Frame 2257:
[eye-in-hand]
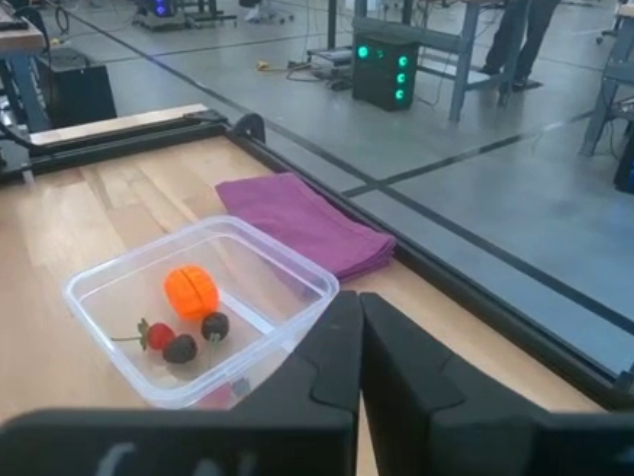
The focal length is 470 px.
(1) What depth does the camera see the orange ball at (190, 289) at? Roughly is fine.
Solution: Roughly 0.4 m.
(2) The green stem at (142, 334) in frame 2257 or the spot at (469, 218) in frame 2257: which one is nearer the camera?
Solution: The green stem at (142, 334) in frame 2257.
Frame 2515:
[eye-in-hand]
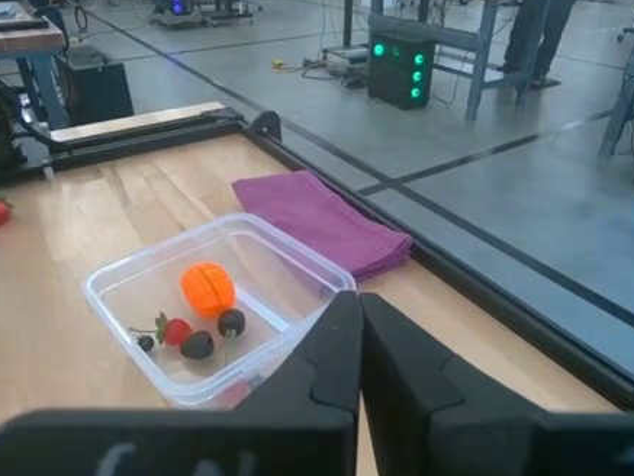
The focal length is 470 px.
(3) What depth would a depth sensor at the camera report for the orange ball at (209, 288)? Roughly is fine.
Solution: Roughly 0.4 m.
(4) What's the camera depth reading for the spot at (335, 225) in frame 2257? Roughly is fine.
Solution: Roughly 0.5 m.
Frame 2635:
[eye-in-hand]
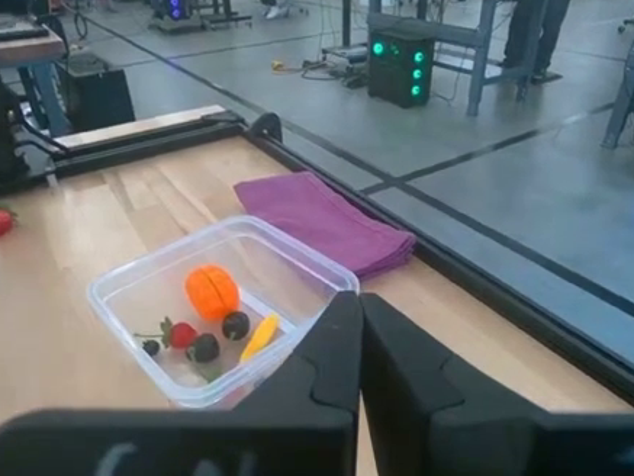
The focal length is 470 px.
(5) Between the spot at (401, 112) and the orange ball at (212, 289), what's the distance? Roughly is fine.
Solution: Roughly 3.3 m.
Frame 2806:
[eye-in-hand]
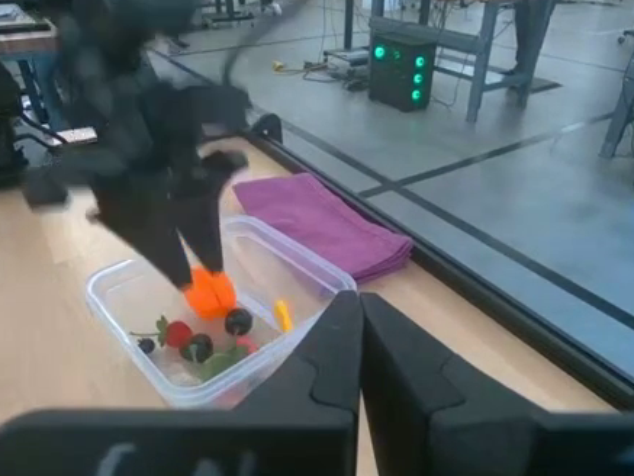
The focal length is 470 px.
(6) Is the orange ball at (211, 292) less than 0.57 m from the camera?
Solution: Yes.
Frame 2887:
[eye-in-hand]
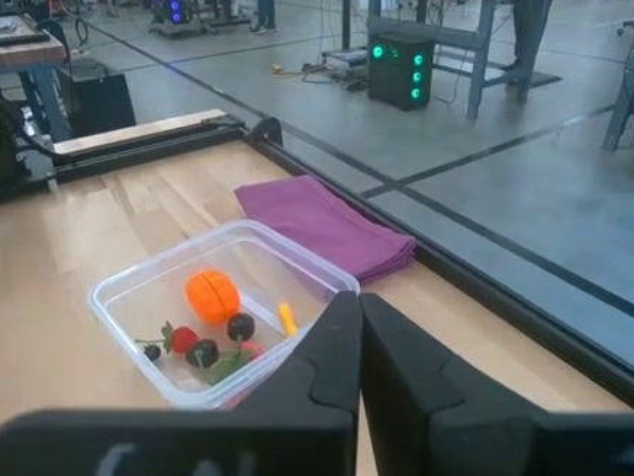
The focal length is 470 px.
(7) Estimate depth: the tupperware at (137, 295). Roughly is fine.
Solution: Roughly 0.4 m.
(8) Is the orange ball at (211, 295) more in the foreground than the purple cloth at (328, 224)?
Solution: Yes.
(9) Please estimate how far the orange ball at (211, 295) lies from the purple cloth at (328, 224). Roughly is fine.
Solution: Roughly 0.2 m.
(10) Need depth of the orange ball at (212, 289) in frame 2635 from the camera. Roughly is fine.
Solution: Roughly 0.4 m.
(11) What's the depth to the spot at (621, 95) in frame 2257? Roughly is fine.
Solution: Roughly 2.9 m.
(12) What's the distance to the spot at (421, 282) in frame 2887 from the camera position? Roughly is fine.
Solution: Roughly 0.5 m.
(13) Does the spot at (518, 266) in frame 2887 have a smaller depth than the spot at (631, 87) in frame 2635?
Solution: Yes.
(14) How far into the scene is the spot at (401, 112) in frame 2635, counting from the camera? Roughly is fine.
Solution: Roughly 3.4 m.
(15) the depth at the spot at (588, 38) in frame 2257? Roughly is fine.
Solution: Roughly 5.2 m.
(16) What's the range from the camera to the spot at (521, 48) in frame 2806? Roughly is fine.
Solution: Roughly 3.5 m.
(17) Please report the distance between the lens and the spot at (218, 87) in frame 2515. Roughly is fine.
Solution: Roughly 3.9 m.
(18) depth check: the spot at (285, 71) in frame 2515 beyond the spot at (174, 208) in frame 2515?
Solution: Yes.
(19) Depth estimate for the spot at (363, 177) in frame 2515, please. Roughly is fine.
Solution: Roughly 2.6 m.
